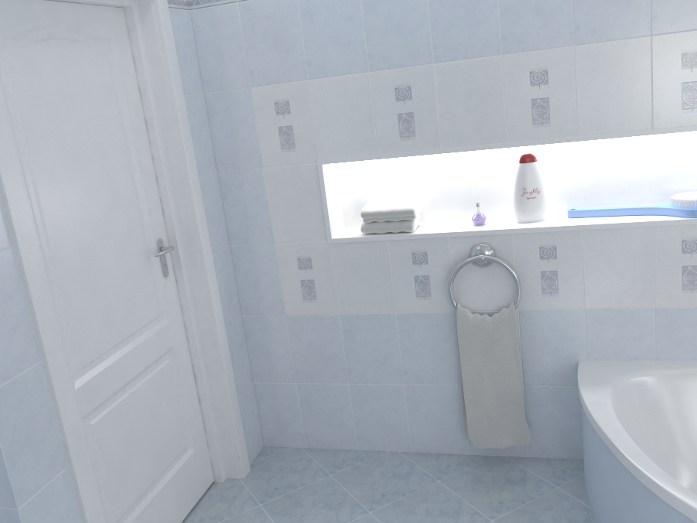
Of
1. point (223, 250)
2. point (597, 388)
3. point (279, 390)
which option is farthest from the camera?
point (279, 390)

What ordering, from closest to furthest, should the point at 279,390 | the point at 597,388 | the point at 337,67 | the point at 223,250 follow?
the point at 597,388
the point at 337,67
the point at 223,250
the point at 279,390

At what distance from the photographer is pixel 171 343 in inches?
109

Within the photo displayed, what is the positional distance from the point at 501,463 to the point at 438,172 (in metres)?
1.26

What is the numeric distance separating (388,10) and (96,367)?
1.67 meters

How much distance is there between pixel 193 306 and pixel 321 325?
0.57 m

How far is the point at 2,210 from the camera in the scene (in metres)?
1.80

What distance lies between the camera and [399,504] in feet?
9.00

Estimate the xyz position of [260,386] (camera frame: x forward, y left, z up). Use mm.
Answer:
(3216, 413, -585)

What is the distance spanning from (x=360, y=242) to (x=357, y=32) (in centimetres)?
84

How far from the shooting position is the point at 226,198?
299cm

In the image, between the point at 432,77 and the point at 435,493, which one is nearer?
the point at 432,77

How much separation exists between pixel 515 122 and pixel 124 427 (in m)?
1.82

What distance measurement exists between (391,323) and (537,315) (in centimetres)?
60

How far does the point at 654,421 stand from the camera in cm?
258

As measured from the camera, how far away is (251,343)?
124 inches

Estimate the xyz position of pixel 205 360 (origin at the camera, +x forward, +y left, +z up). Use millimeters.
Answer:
(2929, 611, -421)

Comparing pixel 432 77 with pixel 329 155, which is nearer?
pixel 432 77

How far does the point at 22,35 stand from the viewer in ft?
6.74

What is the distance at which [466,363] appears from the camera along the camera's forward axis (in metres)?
2.83

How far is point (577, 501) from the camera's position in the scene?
2623 mm

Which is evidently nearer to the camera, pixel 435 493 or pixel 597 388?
pixel 597 388

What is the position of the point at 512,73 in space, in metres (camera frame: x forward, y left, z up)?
(2.53, -0.60, 0.69)
